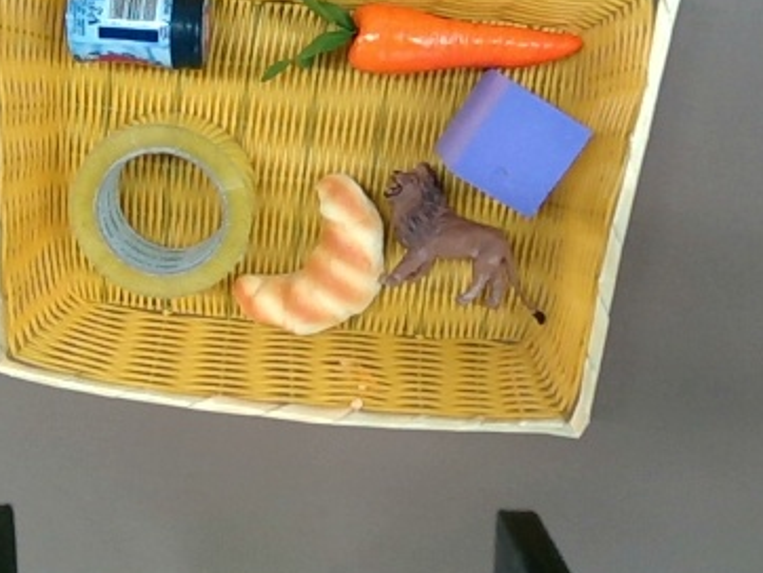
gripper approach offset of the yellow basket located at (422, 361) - 39cm.
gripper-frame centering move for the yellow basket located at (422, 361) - Right by 9cm, down by 7cm.
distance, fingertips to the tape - 38cm.
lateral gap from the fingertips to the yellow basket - Right by 9cm.
